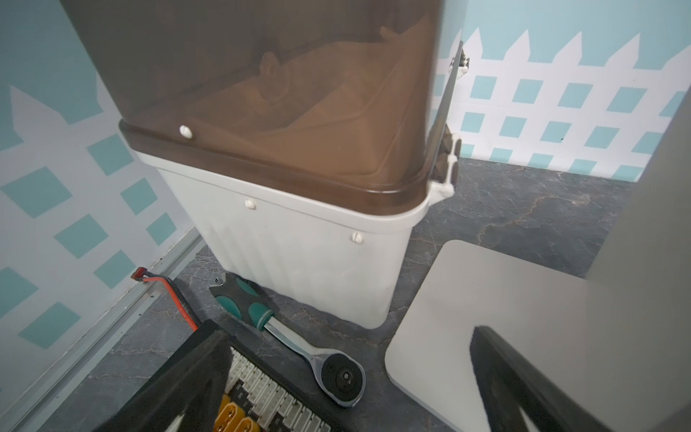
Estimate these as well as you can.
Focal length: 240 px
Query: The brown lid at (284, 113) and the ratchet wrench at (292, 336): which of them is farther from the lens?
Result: ratchet wrench
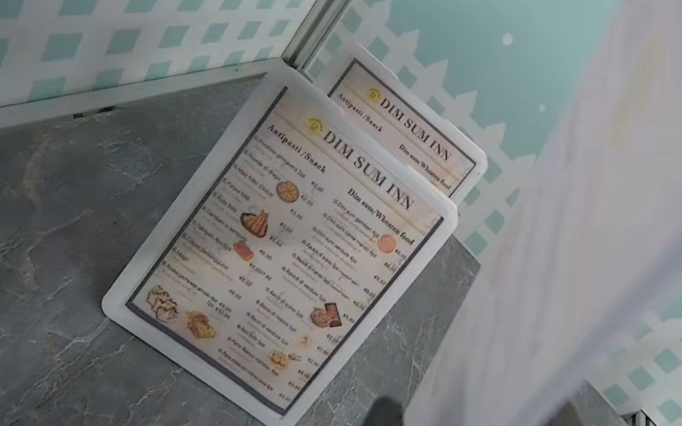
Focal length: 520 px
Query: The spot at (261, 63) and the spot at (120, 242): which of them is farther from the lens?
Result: spot at (261, 63)
